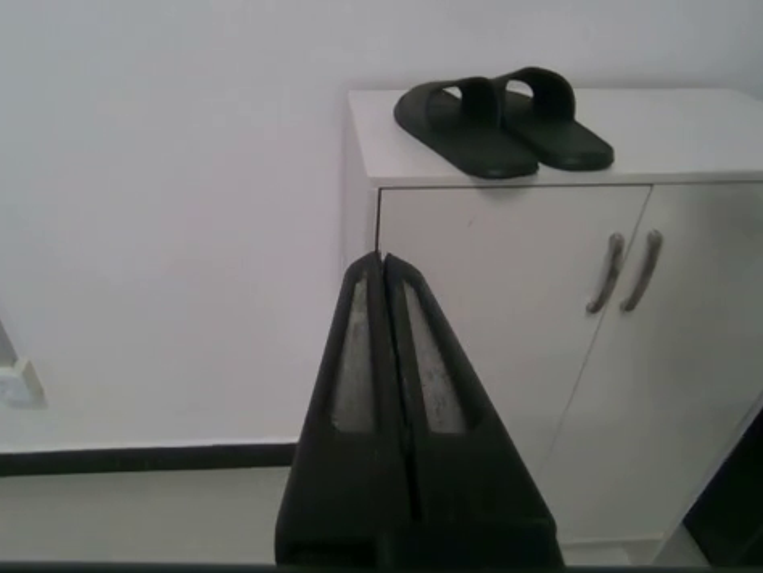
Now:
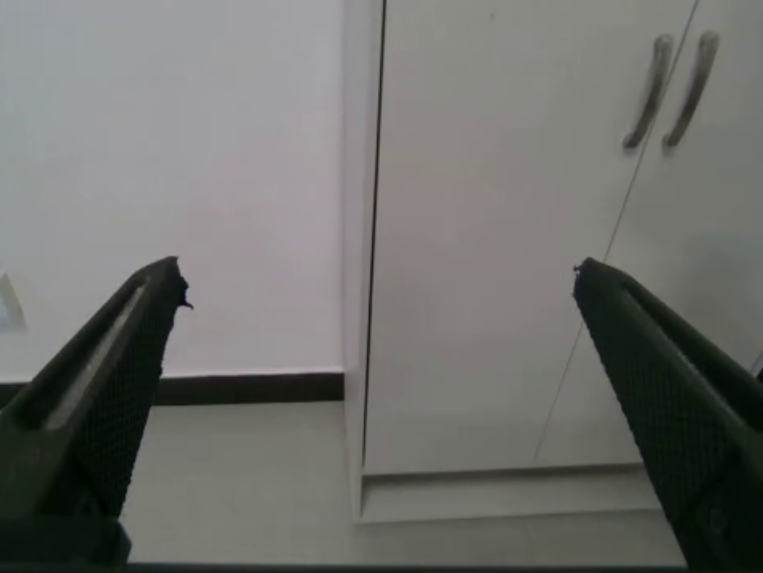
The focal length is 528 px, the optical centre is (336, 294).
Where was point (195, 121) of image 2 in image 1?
[206, 236]
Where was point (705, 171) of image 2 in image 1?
[657, 326]
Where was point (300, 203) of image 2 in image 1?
[301, 302]
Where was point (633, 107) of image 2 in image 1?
[593, 283]
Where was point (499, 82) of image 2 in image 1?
[477, 272]
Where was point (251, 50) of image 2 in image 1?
[258, 179]
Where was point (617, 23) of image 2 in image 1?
[577, 227]
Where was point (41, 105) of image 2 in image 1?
[64, 225]
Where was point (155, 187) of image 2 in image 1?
[168, 290]
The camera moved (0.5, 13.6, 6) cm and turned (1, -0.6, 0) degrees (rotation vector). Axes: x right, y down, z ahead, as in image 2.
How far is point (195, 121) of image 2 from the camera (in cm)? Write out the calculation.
Same point in image 1: (206, 236)
Lens distortion: small
Corrected for the turn = (206, 236) rotated by (-1, 0.6, 0) degrees = (212, 245)
Disparity in y = 245 - 121 = 124 px
Pixels from centre = 245 - 294 = -49 px
Depth = (focal length * move down - pixels from centre * move ahead) / disparity = (528 * 13.6 - (-49) * 6) / 124 = (7180.8 - (-294)) / 124 = 7474.8 / 124 = 60.3 cm
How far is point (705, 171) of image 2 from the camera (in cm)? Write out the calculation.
Same point in image 1: (657, 326)
Lens distortion: small
Corrected for the turn = (657, 326) rotated by (-1, 0.6, 0) degrees = (665, 335)
Disparity in y = 335 - 171 = 164 px
Pixels from centre = 335 - 294 = 41 px
Depth = (focal length * move down - pixels from centre * move ahead) / disparity = (528 * 13.6 - 41 * 6) / 164 = (7180.8 - 246) / 164 = 6934.8 / 164 = 42.3 cm
